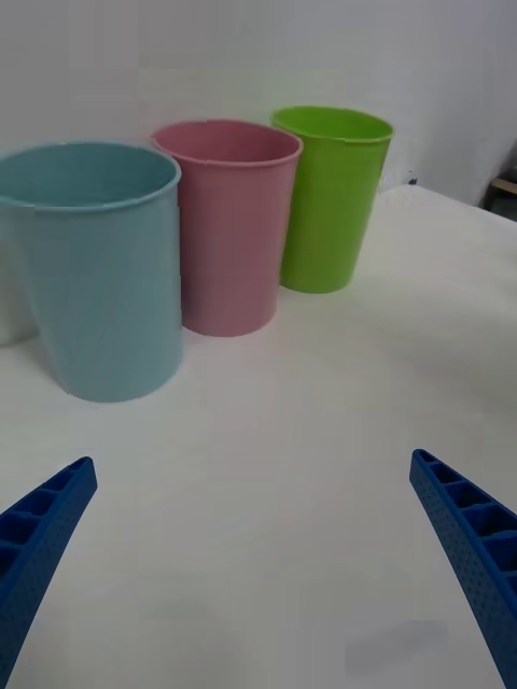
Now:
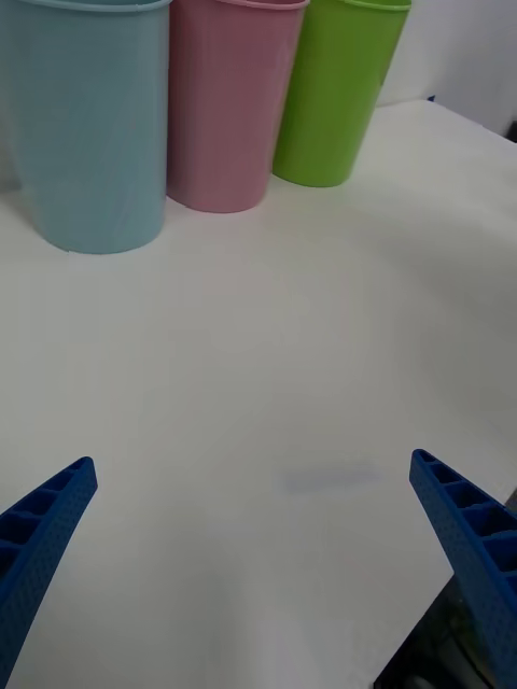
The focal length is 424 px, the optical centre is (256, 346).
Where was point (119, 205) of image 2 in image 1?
[138, 356]
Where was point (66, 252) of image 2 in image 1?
[88, 403]
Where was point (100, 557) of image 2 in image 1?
out of view
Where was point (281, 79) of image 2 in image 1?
[282, 216]
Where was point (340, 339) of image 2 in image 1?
[375, 468]
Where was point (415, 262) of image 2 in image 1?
[433, 363]
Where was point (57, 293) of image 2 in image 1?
[84, 452]
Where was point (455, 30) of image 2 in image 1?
[426, 125]
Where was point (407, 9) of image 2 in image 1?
[389, 138]
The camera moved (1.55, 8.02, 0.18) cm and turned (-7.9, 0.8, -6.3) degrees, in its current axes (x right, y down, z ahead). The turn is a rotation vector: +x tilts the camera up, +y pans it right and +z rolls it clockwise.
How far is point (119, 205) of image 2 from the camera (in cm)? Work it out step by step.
In image 1: (138, 356)
Lens distortion: small
Without the rotation = (138, 356) rotated by (7.9, -0.8, 6.3) degrees = (133, 284)
Parallax in y = 284 − 205 = 79 px
Pixels from centre = 284 − 346 = -62 px
Depth = (focal length × move down − pixels from centre × move ahead) ÷ parallax = (424 × 8.02 − (-62) × 0.18) ÷ 79 = (3400.48 − (-11.16)) ÷ 79 = 3411.64 ÷ 79 = 43.2 cm
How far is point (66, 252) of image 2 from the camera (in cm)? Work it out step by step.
In image 1: (88, 403)
Lens distortion: small
Without the rotation = (88, 403) rotated by (7.9, -0.8, 6.3) degrees = (80, 325)
Parallax in y = 325 − 252 = 73 px
Pixels from centre = 325 − 346 = -21 px
Depth = (focal length × move down − pixels from centre × move ahead) ÷ parallax = (424 × 8.02 − (-21) × 0.18) ÷ 73 = (3400.48 − (-3.78)) ÷ 73 = 3404.26 ÷ 73 = 46.6 cm
